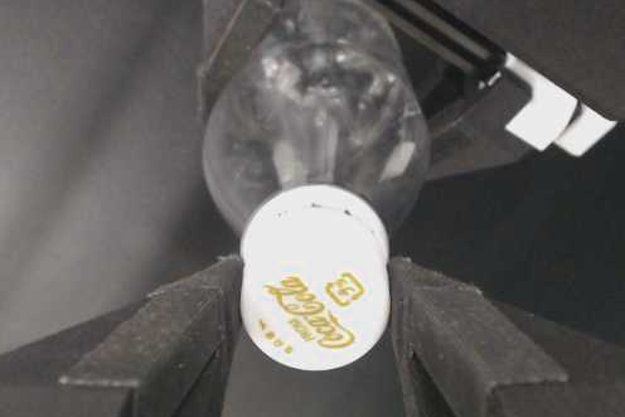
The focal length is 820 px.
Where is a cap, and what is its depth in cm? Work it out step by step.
Location: (314, 247)
Endpoints: (315, 185), (315, 369)
Span in pixels = 369 - 185 = 184 px
Actual span ≈ 3.8 cm
Depth = focal length × actual span / span in pixels = 820 × 3.8 / 184 = 16.9 cm
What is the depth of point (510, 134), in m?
0.250
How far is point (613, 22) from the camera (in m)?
0.138
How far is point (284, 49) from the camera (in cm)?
22.3
